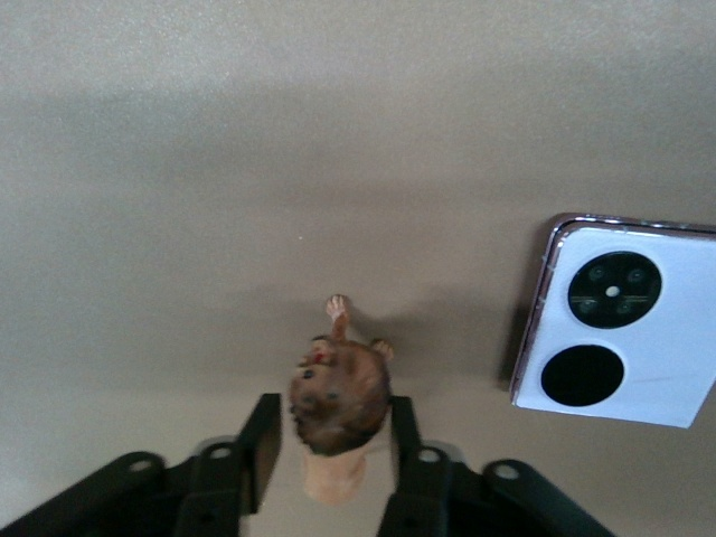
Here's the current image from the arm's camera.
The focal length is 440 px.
1. Which one is less deep in the scene, the lion statue at column 340, row 392 or the phone at column 615, row 324?
The lion statue is the nearer one.
2. Estimate how far the phone at column 615, row 324 lies from the lion statue at column 340, row 392 in the physical scene. In cm, please.
It comes to 11 cm.
3. So how far away from us is point column 300, row 412 in this picture in cm?
13 cm.
